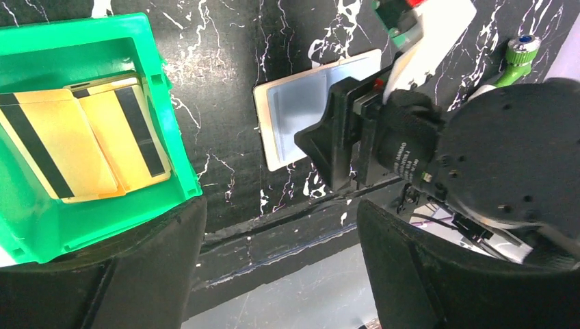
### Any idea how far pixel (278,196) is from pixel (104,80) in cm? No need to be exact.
Close to 24 cm.

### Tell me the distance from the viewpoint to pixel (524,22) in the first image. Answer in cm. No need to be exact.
I'd say 44 cm.

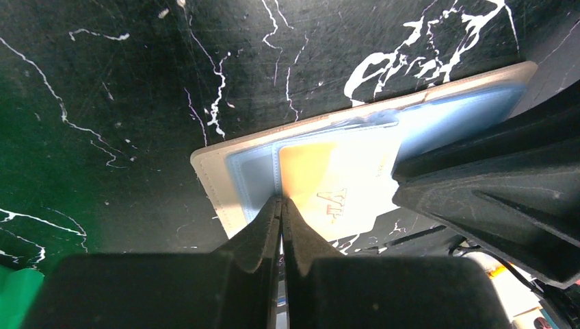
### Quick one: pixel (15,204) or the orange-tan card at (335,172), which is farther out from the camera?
Looks like the orange-tan card at (335,172).

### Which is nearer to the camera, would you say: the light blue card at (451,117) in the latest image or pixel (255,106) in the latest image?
pixel (255,106) in the latest image

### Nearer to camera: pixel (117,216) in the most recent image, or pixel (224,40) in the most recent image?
Pretty sure it's pixel (224,40) in the most recent image.

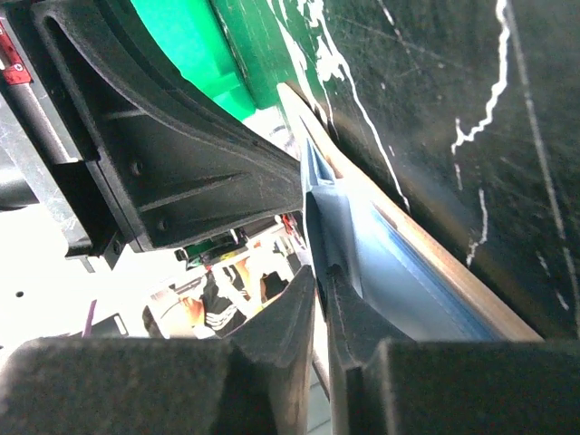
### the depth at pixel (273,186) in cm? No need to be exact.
Maybe 18 cm.

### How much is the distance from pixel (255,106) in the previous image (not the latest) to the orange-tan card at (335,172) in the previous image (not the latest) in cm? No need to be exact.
Roughly 6 cm in a straight line.

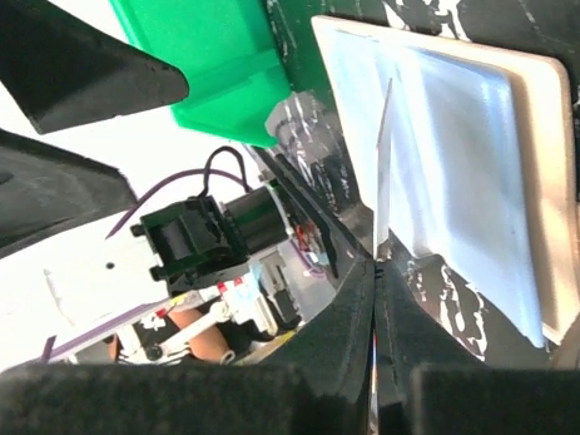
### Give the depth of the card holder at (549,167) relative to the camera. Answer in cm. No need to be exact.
That's 14 cm.

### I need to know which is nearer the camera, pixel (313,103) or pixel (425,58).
Pixel (425,58), it seems.

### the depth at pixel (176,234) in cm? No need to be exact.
Depth: 53 cm.

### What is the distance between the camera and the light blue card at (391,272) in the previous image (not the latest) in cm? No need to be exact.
I'd say 11 cm.

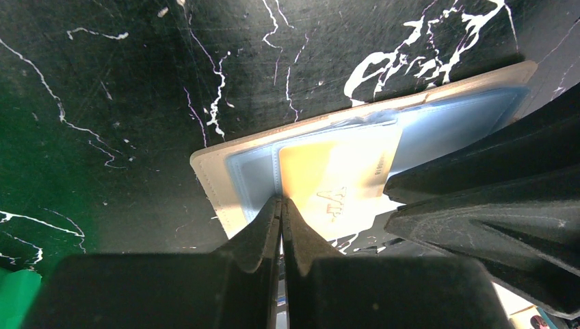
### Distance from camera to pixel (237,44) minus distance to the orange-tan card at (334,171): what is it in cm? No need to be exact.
Approximately -6 cm.

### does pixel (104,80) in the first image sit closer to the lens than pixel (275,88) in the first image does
Yes

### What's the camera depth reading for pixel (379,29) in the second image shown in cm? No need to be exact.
Estimated at 10 cm.

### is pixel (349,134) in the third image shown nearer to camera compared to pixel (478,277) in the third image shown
No

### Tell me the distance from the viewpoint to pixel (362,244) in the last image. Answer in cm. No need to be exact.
It's about 28 cm away.

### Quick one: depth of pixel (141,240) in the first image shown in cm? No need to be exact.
About 9 cm.

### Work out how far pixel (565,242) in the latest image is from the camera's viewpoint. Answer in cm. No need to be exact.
Close to 12 cm.

